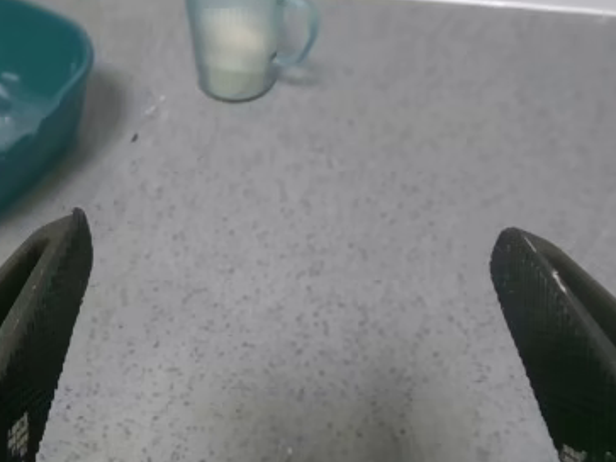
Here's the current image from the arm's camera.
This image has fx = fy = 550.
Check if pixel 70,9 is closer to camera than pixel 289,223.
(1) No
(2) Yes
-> 1
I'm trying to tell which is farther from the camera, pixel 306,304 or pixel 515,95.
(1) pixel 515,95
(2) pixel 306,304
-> 1
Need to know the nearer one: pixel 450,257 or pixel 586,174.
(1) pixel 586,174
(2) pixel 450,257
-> 2
